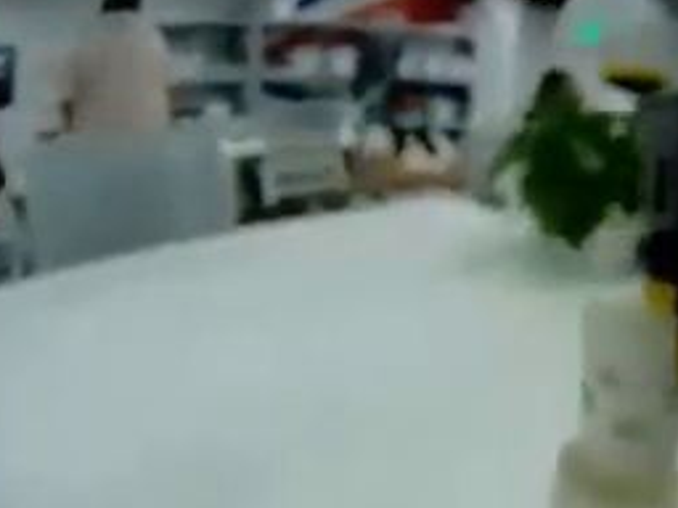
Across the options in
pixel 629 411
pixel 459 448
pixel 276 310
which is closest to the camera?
pixel 629 411

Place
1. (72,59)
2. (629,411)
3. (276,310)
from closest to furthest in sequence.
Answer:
1. (629,411)
2. (276,310)
3. (72,59)

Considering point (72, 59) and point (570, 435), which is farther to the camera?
point (72, 59)

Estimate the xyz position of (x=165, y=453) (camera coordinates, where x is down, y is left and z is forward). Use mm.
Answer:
(168, 159, 462)

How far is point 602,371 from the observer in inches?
9.15

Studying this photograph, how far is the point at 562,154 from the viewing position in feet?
2.661

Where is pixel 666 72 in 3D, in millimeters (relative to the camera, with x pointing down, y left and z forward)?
(-65, -103, 157)

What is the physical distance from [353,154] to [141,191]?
6.763ft

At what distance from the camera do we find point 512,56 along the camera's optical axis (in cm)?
623.3

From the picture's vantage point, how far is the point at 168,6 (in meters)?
4.850

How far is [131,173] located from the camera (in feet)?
3.746

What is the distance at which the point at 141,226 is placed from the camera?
45.43 inches

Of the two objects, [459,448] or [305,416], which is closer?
[459,448]

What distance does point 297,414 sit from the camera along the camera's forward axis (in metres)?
0.516

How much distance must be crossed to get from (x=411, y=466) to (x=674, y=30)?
379 mm

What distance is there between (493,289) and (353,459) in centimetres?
46.0

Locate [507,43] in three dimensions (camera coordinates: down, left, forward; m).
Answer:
(-2.606, -1.891, 6.277)

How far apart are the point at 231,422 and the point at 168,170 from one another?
2.621 ft

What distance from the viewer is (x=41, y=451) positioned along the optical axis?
0.467 meters

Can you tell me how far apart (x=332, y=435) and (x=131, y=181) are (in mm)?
858

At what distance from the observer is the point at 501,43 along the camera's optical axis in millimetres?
6258

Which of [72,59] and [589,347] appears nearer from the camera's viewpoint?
[589,347]

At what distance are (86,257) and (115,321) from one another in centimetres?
40.4
